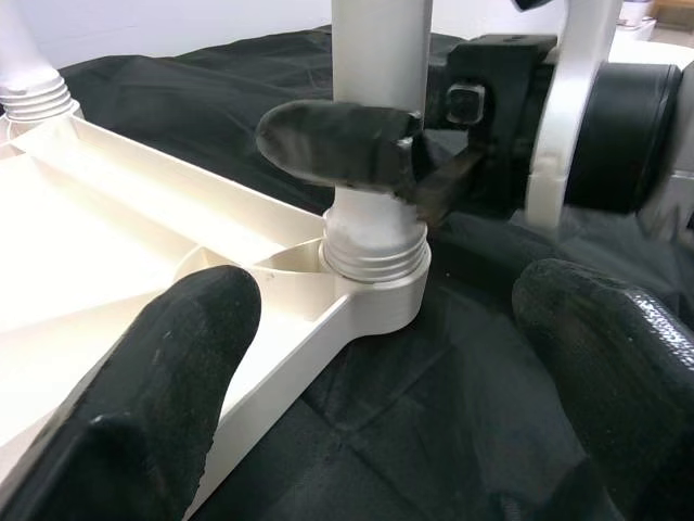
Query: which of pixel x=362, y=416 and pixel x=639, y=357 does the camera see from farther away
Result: Pixel x=362, y=416
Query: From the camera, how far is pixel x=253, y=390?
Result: About 5.8 inches
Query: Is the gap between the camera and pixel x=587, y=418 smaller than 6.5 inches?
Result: Yes
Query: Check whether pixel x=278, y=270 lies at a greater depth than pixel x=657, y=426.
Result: Yes
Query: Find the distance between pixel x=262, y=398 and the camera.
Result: About 5.9 inches
